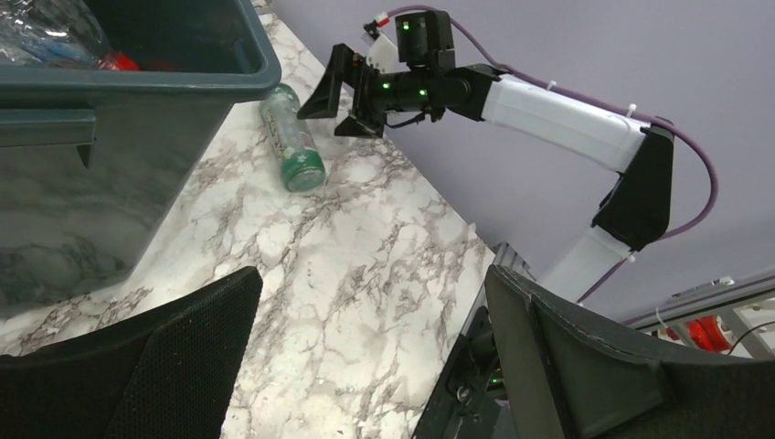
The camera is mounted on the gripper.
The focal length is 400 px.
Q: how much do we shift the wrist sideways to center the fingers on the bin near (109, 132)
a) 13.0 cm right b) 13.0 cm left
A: b
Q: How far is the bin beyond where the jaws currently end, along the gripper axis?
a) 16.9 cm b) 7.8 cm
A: b
